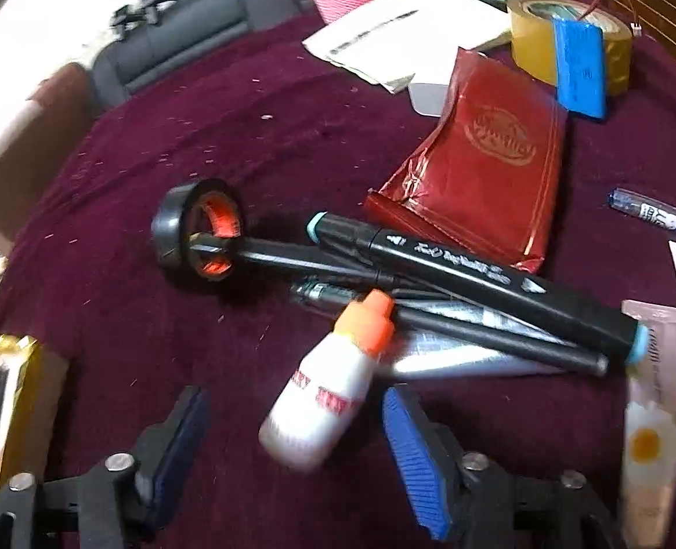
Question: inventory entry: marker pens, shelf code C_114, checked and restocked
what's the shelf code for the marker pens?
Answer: the shelf code for the marker pens is C_114.

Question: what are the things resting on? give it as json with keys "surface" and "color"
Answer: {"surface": "cloth", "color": "dark purple"}

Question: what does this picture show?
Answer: a gripper reaching toward a small white bottle with an orange top, with markers, tape and other odds and ends around it on a dark cloth.

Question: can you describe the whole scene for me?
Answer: a cluttered dark purple cloth holds a small white bottle, black markers, a roll of black tape, a shiny red pouch and a roll of yellowish tape. two gripper fingers with blue pads come in from the bottom, on either side of the bottle. some papers lie toward the back, and a dark padded seat is visible at the upper left.

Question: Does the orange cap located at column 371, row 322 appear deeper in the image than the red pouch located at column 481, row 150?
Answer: no

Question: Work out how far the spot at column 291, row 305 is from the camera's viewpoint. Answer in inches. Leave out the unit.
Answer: 6.8

